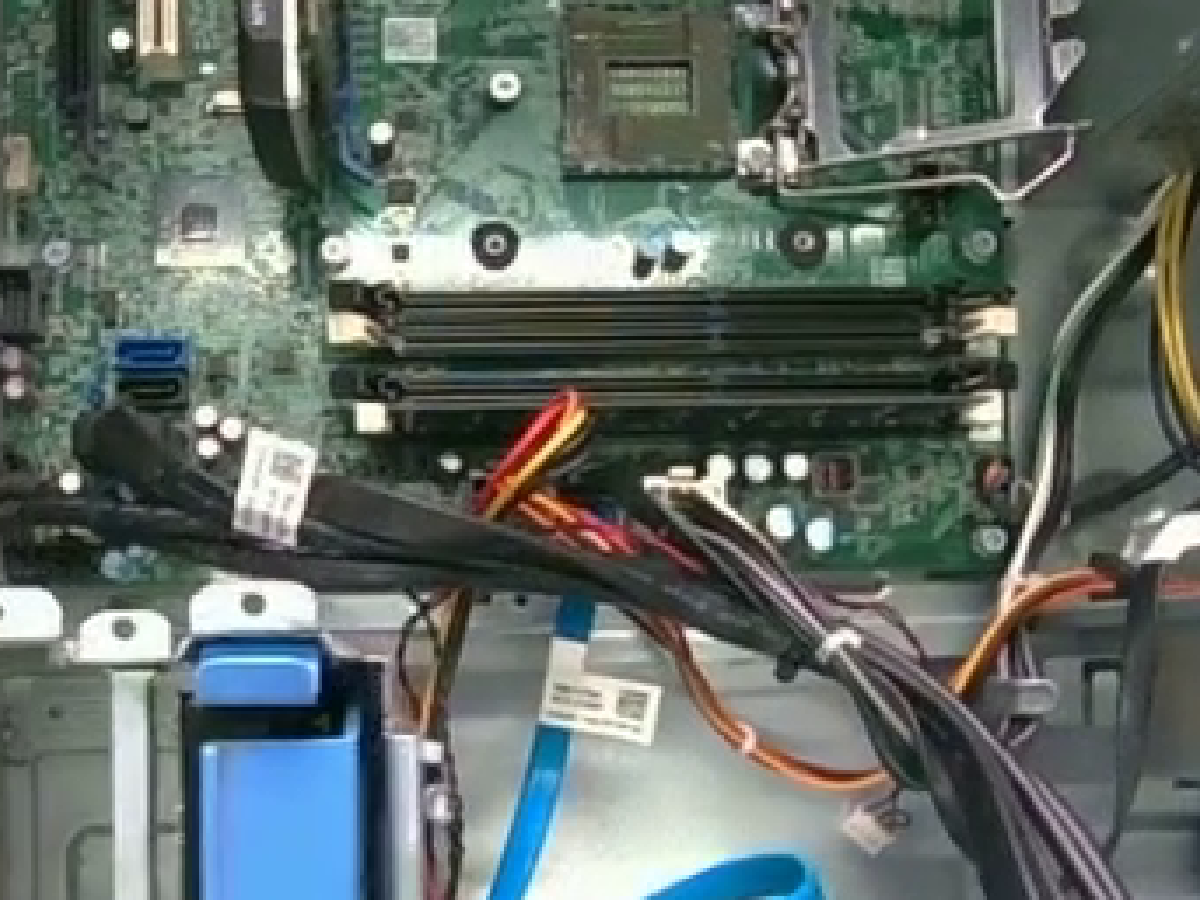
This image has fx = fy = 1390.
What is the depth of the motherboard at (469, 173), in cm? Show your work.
Real span ≈ 24.2 cm
Opposite edges: (0, 168), (1025, 181)
Span in pixels = √((1025 - 0)² + (181 - 168)²) = 1025 px
Distance from the camera = focal length × real span / span in pixels = 1390 × 24.2 / 1025 = 32.8 cm
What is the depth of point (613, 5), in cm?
33.7
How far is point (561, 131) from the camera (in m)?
0.338
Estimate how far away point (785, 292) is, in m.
0.331
